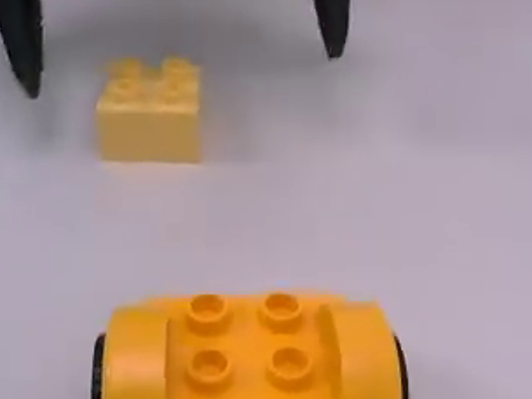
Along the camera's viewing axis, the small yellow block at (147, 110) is 8.6 inches out.
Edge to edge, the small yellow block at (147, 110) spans 1.3 inches.
